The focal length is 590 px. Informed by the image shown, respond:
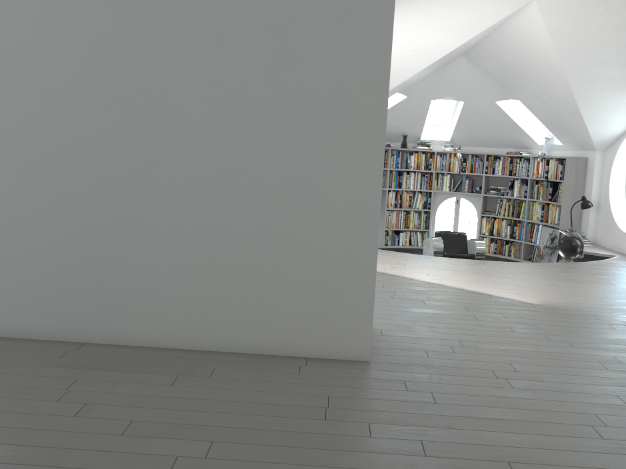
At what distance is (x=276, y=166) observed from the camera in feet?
10.8

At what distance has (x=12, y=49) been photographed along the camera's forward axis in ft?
10.7

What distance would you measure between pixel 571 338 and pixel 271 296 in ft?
7.20

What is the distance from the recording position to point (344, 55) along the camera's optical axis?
126 inches

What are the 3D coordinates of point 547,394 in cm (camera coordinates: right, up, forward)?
(122, -83, 310)

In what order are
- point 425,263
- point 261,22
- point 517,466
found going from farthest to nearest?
point 425,263, point 261,22, point 517,466

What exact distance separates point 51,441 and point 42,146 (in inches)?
67.5

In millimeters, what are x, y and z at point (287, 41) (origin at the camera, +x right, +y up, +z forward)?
(-143, 1061, 3211)

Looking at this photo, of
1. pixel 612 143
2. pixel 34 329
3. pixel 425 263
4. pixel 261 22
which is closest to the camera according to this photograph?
pixel 261 22

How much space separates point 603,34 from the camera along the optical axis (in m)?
6.37

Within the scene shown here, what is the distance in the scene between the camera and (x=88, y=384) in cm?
290

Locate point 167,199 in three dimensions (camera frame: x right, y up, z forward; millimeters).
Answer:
(-827, 199, 3355)

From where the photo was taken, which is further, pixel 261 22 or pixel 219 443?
pixel 261 22

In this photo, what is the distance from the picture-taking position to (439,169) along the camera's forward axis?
37.2 feet

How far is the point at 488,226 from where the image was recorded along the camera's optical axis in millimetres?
11125

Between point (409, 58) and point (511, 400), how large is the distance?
5061 mm

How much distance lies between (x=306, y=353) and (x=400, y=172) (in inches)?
326

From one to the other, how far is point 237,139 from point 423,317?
2.05 m

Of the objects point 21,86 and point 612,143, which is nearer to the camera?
point 21,86

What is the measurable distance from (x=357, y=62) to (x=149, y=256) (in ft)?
5.26

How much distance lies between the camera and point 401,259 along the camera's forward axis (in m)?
6.90

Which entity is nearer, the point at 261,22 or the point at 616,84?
the point at 261,22

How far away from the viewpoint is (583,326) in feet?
14.6
